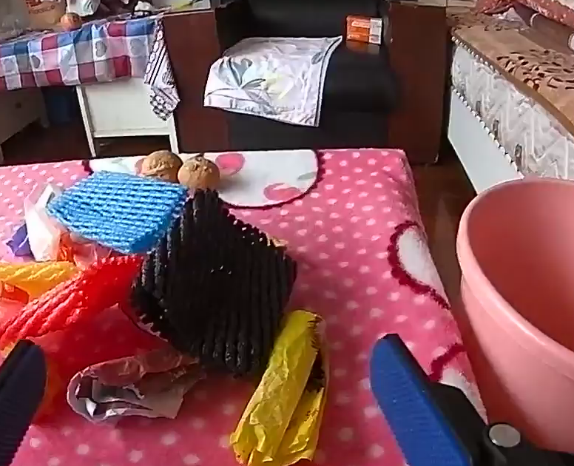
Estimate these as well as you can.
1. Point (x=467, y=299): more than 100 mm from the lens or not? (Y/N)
Y
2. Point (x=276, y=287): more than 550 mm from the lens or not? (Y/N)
N
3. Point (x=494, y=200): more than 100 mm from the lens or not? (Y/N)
Y
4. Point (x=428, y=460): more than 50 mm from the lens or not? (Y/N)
Y
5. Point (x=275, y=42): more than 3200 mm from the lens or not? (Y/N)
N
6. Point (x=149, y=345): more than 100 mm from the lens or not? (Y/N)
Y
